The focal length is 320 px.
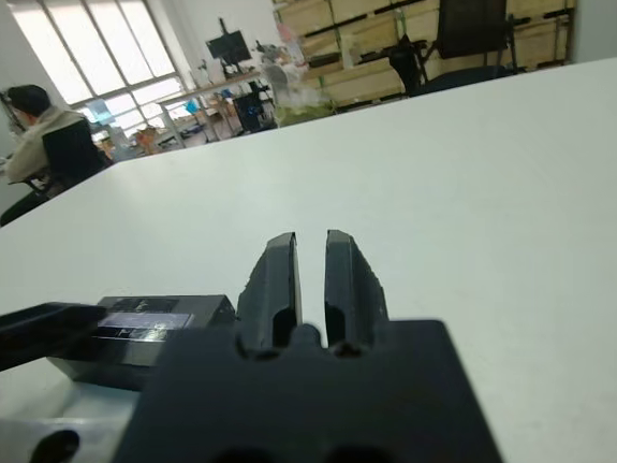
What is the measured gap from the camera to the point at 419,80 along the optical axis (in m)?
2.263

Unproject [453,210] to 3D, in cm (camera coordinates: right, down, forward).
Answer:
(11.7, -1.7, 25.5)

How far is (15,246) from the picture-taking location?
21.53 inches

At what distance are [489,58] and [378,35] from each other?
36.61 inches

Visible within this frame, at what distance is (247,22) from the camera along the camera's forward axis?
3729 millimetres

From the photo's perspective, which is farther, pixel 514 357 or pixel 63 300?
pixel 63 300

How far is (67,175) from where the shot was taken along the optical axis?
202.0 cm

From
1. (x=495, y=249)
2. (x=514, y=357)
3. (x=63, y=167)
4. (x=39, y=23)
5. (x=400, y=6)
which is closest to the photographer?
(x=514, y=357)

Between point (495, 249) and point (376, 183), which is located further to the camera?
point (376, 183)

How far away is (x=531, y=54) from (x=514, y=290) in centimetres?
277.5

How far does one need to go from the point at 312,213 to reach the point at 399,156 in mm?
142

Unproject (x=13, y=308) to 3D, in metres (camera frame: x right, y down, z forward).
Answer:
(-0.313, 0.082, 0.334)

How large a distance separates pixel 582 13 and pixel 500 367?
2779mm

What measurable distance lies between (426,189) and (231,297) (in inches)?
7.85

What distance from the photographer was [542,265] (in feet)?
0.594

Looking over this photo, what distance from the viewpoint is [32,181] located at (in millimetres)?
1964

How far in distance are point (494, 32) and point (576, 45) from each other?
0.568 metres

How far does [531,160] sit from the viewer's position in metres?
0.288

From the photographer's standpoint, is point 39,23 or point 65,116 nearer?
point 65,116

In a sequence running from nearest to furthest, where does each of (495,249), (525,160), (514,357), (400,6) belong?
(514,357)
(495,249)
(525,160)
(400,6)

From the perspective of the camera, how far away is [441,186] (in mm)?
294

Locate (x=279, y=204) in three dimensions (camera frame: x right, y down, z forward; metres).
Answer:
(-0.033, -0.030, 0.369)

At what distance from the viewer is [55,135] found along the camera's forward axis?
1968mm
